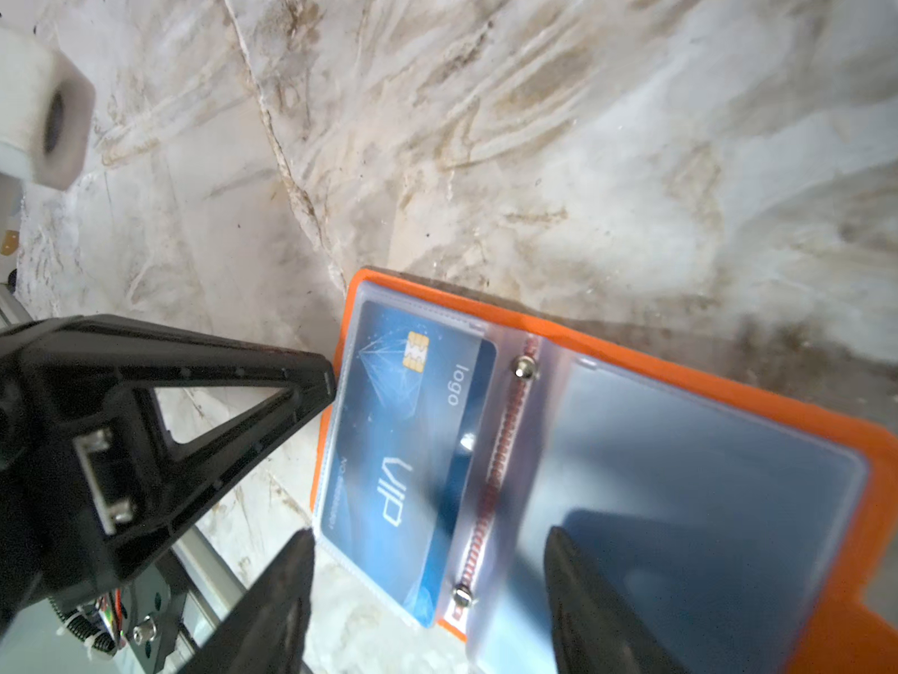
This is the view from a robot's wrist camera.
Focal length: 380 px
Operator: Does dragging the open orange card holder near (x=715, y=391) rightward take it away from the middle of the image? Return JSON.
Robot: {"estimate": "yes"}
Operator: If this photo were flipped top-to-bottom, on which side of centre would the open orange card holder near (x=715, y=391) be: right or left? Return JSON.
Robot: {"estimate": "right"}
